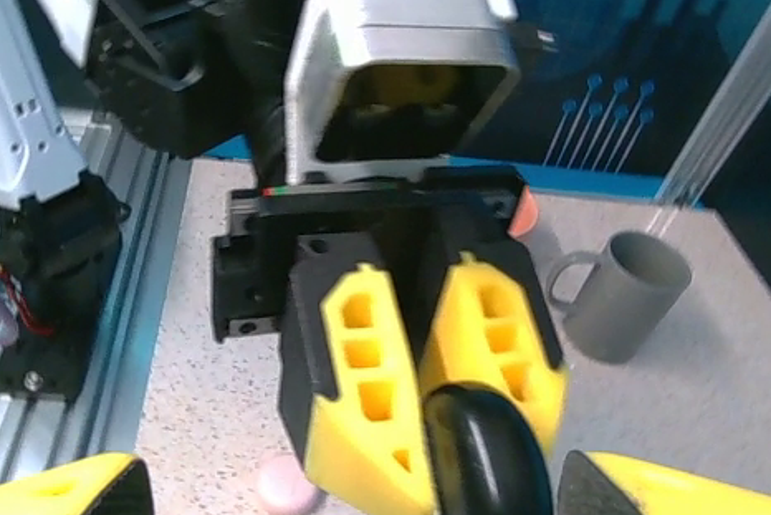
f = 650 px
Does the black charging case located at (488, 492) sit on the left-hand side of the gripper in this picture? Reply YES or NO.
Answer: NO
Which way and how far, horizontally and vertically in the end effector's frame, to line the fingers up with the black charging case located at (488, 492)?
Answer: 29 millimeters to the right; 35 millimeters down
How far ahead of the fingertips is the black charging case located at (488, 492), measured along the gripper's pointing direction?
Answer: 32 millimeters
